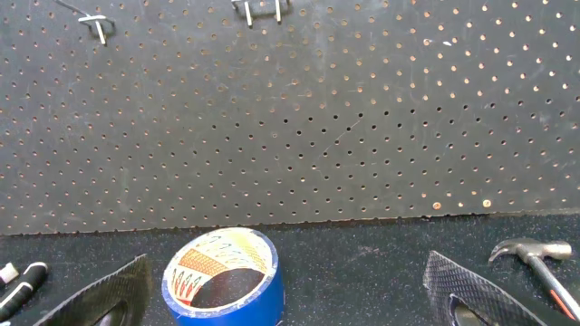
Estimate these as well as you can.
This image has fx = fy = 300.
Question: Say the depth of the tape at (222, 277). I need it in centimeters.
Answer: 28.6

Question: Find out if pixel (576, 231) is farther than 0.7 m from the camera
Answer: no

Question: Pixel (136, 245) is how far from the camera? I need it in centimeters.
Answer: 34.2

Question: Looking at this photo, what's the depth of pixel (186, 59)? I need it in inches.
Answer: 11.9

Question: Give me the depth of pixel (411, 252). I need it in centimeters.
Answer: 28.8

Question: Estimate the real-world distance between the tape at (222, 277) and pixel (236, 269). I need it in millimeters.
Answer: 16

